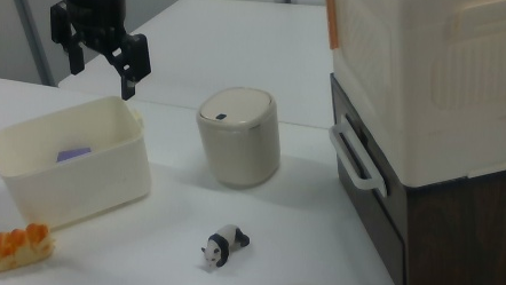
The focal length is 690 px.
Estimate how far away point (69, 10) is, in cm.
87.5
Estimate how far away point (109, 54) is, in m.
0.910
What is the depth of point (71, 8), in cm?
86.9
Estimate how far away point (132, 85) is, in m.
0.944
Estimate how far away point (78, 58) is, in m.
0.981
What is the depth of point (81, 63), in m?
0.993
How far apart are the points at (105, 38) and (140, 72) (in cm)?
6.2
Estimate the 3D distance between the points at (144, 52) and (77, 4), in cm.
10.5
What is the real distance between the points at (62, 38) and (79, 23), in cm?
9.9
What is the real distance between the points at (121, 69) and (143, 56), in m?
0.036
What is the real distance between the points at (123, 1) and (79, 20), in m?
0.059
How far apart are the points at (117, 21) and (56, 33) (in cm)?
11.8
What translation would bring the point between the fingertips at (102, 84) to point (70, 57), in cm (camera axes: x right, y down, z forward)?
-4.2, -3.5, -1.2
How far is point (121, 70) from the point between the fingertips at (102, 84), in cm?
7.2
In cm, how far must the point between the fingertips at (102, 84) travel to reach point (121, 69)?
7.4
